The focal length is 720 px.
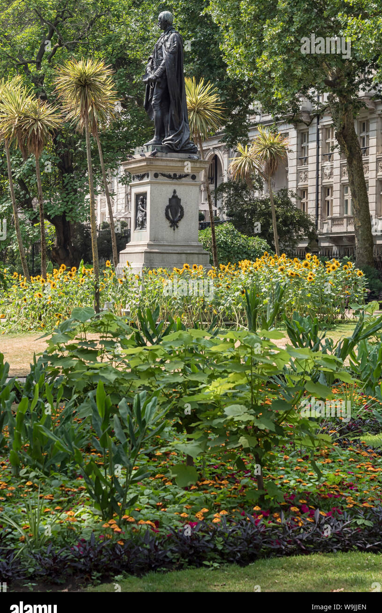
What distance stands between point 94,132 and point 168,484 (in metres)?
15.6

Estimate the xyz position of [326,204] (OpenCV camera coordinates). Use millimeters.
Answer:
(8243, -6200, 44065)

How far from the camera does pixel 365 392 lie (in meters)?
6.45

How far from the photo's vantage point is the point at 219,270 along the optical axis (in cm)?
1497

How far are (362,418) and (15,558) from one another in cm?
371

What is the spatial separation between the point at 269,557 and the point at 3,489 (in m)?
1.73

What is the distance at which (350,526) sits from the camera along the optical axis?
4.01m

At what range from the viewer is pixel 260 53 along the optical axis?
21563 millimetres

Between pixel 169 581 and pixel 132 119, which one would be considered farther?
pixel 132 119

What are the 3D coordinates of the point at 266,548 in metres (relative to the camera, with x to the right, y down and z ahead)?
(0.40, 1.27, 3.78)

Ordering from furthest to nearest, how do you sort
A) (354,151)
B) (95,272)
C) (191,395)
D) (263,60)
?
1. (354,151)
2. (263,60)
3. (95,272)
4. (191,395)

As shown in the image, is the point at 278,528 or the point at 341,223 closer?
the point at 278,528

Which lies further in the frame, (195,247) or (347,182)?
(347,182)

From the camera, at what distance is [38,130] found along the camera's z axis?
1913 centimetres

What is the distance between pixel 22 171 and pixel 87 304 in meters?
16.3

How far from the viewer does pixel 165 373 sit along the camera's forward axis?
16.3ft

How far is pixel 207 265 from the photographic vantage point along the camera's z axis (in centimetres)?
1447

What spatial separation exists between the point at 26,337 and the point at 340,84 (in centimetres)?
1570

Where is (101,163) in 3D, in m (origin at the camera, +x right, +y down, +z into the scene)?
(-2.74, -4.41, 22.23)

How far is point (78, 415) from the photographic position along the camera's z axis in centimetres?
468

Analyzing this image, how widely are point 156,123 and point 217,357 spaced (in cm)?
1117

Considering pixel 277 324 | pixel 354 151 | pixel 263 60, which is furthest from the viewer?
pixel 354 151

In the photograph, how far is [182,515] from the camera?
4080mm
